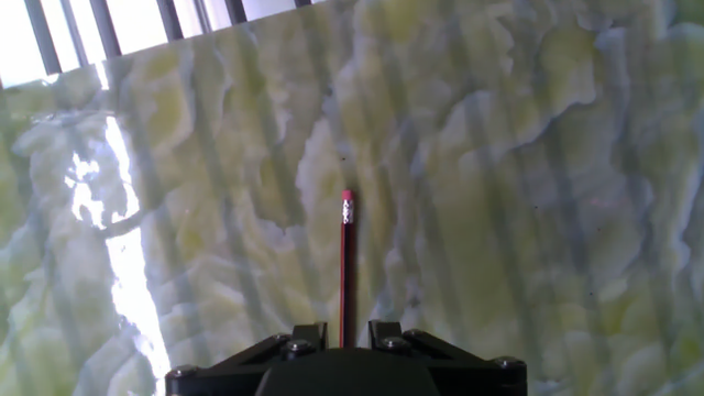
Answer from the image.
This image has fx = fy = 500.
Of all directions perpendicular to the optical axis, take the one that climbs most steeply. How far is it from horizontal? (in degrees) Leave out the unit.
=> 7
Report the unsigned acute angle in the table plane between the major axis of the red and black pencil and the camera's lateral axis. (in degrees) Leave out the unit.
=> 90
